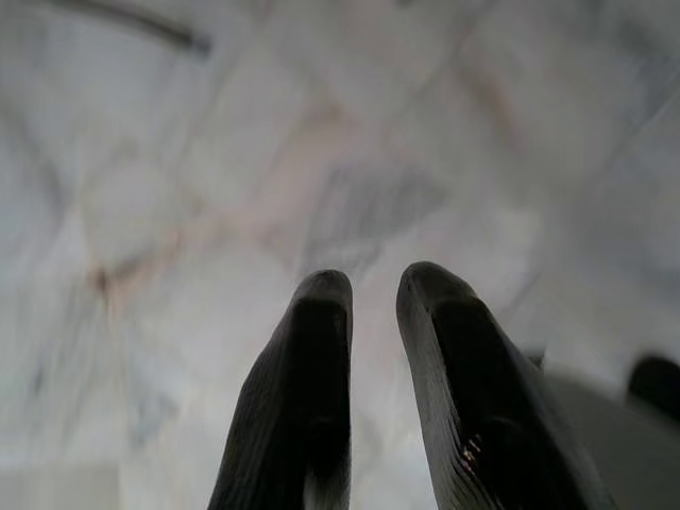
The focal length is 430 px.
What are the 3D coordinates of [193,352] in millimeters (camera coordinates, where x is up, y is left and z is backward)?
(-168, 256, -740)

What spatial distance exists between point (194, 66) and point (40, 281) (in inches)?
19.36

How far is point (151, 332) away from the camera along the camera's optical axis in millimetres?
757

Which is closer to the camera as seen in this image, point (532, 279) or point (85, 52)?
point (532, 279)

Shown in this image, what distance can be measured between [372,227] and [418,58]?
1.039ft

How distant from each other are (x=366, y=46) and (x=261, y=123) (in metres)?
0.231

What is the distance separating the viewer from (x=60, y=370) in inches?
31.04

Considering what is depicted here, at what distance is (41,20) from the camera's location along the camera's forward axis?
821 mm

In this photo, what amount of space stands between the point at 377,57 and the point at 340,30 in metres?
0.089

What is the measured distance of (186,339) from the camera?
2.441ft

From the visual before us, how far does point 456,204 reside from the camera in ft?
2.145

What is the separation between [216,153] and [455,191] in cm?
42.1

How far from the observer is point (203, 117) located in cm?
77.6

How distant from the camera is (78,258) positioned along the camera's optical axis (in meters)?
0.791

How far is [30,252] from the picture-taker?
80.6cm

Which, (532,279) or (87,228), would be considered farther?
(87,228)

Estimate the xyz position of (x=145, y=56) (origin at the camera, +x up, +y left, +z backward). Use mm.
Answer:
(367, 366, -793)

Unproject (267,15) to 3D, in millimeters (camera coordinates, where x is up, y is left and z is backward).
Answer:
(438, 138, -782)

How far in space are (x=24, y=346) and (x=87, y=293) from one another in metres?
0.164

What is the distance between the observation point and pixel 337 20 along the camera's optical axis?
776 millimetres
